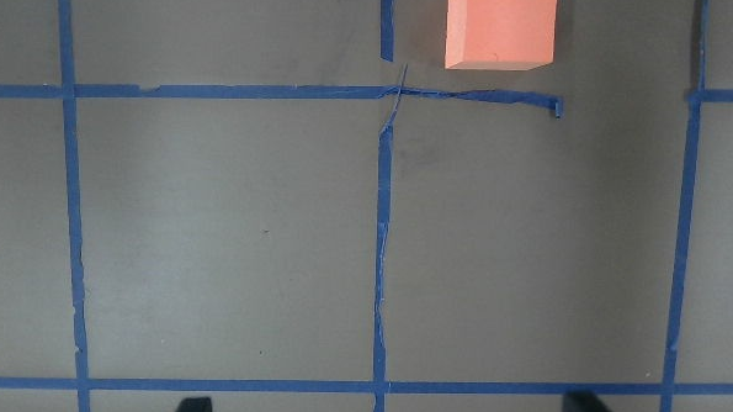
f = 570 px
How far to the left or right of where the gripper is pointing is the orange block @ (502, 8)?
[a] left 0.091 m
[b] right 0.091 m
b
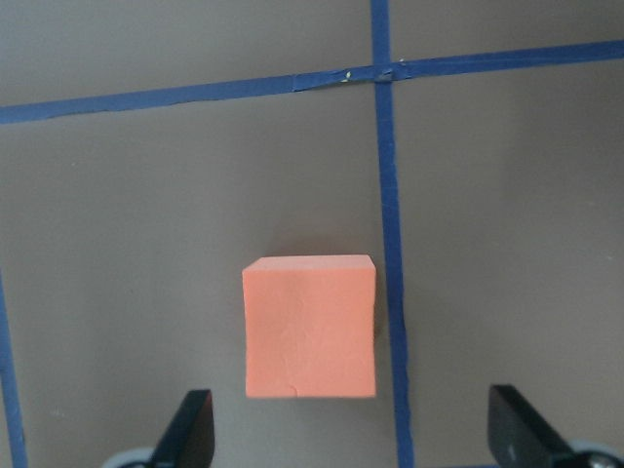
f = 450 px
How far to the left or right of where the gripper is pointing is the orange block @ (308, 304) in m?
left 0.015 m
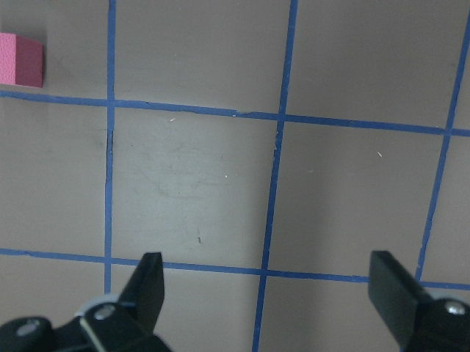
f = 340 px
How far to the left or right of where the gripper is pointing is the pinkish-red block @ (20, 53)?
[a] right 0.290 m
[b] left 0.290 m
b
